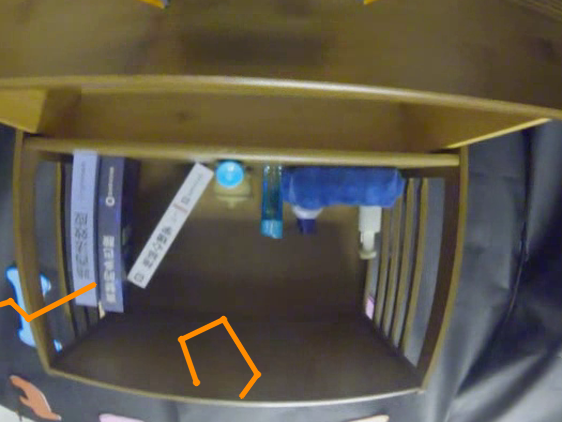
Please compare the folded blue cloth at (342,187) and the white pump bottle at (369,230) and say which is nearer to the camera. the folded blue cloth
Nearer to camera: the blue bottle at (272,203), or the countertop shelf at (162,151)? the countertop shelf
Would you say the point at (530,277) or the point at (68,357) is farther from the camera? the point at (530,277)
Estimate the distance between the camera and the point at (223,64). around 0.131 meters
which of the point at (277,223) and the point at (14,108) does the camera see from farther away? the point at (277,223)
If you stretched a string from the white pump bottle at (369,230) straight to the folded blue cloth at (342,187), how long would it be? around 0.213 meters
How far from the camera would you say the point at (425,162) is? around 0.393 meters
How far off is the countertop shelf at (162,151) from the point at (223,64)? around 0.251 meters
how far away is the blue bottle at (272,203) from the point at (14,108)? around 0.455 meters
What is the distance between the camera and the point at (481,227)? around 0.719 meters
